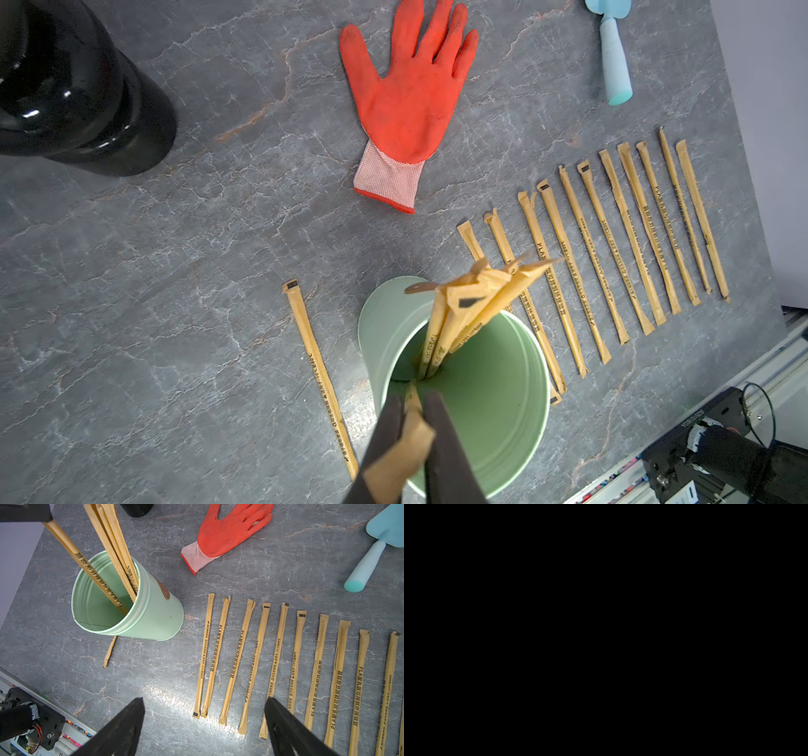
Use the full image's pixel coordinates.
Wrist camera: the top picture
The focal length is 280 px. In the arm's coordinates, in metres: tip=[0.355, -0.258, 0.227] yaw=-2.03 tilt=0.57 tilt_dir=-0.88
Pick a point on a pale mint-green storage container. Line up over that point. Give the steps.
Pale mint-green storage container: pixel (502, 391)
Where the gripper would land: (379, 353)
Gap right in the image ≈ 0.096 m
Gap up in the image ≈ -0.044 m
Image right, in the arm's axes = (cos(yaw), sin(yaw)) = (cos(-2.03), sin(-2.03)) = (-0.443, -0.896)
Image up, in the arm's axes = (-sin(yaw), cos(yaw)) = (0.896, -0.443)
Move = gap right × image right + gap up × image up = 0.096 × (-0.443, -0.896) + (-0.044) × (0.896, -0.443) = (-0.082, -0.067) m
Goal = tip + move = (0.355, -0.258) + (-0.082, -0.067) = (0.273, -0.325) m
Distance to move = √((-0.082)² + (-0.067)²) = 0.106 m
Already lined up (within 0.02 m)? 0.106 ≥ 0.02, so no
